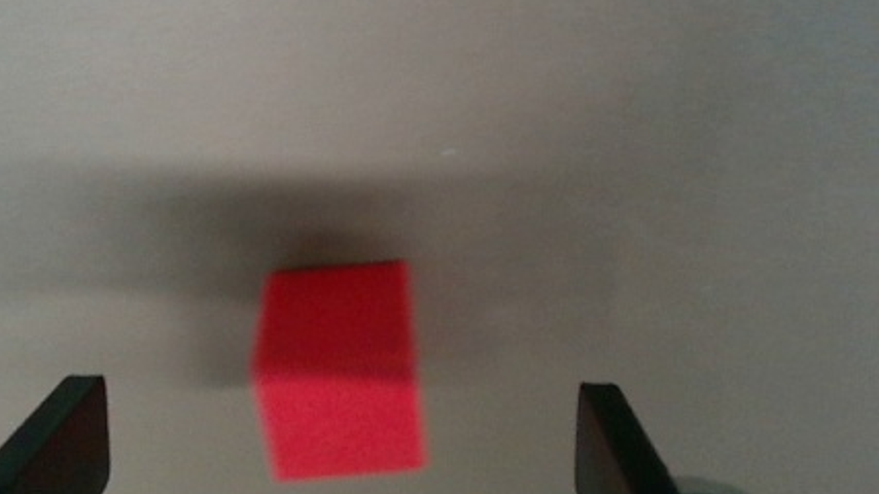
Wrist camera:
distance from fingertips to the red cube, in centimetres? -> Close to 1.3 cm.
